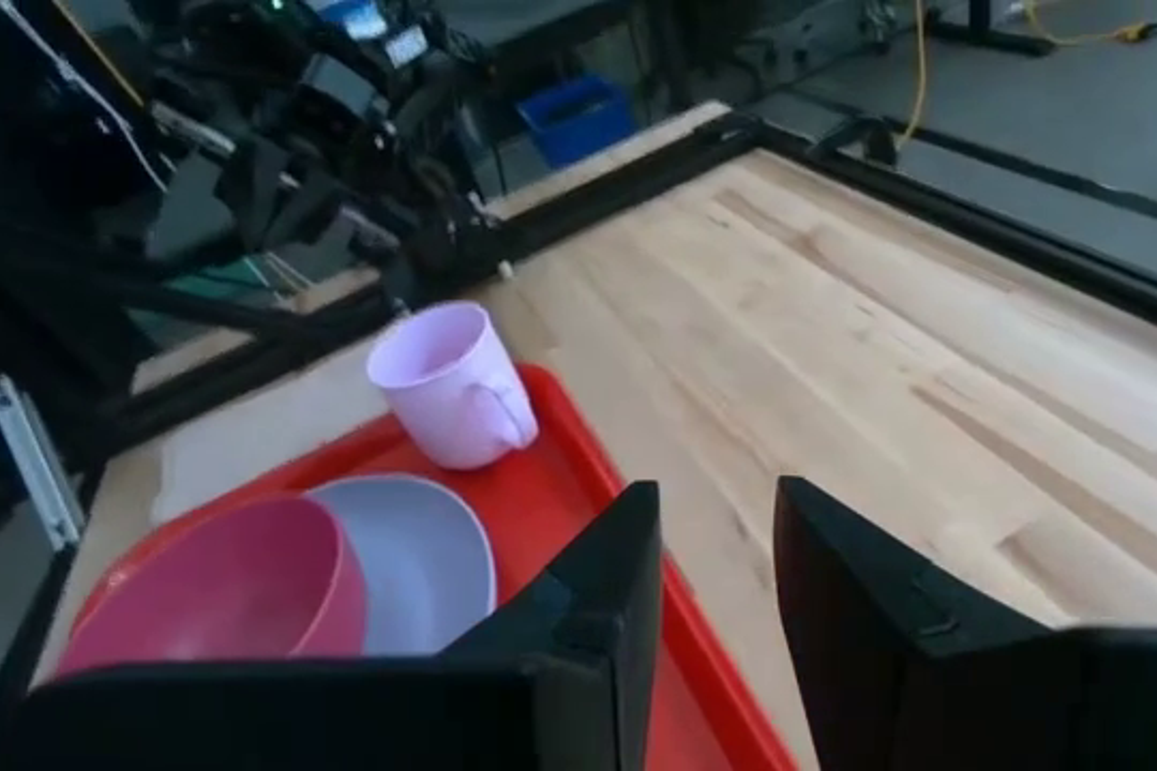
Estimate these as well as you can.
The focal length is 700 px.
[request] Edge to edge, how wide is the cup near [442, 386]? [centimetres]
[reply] About 7.8 centimetres
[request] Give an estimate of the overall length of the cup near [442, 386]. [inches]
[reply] About 4.7 inches
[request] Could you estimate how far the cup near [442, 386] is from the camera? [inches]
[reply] About 16.8 inches
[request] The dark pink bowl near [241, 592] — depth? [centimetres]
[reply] About 39.0 centimetres
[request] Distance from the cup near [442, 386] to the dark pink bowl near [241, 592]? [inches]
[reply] About 6.3 inches
